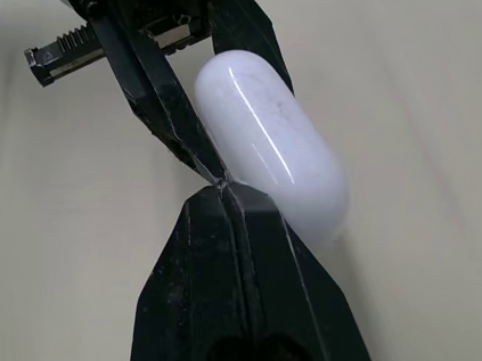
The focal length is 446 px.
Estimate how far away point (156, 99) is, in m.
0.125
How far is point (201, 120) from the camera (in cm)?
12.3
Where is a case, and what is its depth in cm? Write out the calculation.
Position in the image: (272, 137)
Edge pixels: (232, 175), (310, 121)
Span in the image = sqrt((310 - 232)^2 + (175 - 121)^2) = 95 px
Physical span: about 2.3 cm
Depth = focal length * physical span / span in the image = 446 * 2.3 / 95 = 10.8 cm
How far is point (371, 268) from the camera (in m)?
0.209
